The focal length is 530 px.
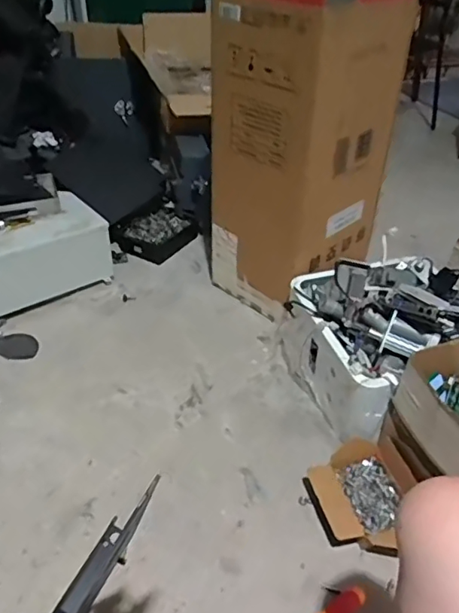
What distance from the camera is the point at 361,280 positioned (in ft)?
3.851

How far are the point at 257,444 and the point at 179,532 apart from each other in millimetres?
262

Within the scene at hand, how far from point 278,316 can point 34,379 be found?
2.105 feet

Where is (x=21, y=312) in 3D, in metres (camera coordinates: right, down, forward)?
(-0.576, 0.016, 1.496)

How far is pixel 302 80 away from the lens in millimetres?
1029

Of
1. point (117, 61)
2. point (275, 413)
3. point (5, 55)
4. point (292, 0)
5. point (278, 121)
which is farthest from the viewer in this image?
point (117, 61)

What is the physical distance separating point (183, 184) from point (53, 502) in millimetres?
1079

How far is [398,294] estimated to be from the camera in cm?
109.6

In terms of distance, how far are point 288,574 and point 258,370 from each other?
49.5cm

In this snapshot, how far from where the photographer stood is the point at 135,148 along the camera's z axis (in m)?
2.016

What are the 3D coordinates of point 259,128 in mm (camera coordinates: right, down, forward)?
(67, -398, 1172)

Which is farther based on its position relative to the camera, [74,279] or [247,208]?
[74,279]

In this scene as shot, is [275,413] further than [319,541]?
Yes

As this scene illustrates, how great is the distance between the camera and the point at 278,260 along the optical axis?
4.418 ft

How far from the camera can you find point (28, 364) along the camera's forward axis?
136.7 cm

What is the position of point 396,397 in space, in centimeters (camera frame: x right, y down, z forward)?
(32.3, 17.3, 102.8)

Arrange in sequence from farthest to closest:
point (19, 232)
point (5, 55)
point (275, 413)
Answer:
1. point (5, 55)
2. point (19, 232)
3. point (275, 413)

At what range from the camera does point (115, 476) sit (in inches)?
43.90

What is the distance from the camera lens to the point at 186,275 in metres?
1.672

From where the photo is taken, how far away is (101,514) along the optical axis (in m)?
1.050

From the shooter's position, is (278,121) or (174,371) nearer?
(278,121)

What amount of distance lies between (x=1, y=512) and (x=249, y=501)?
476 mm

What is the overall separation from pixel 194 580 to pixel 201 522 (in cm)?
10.6
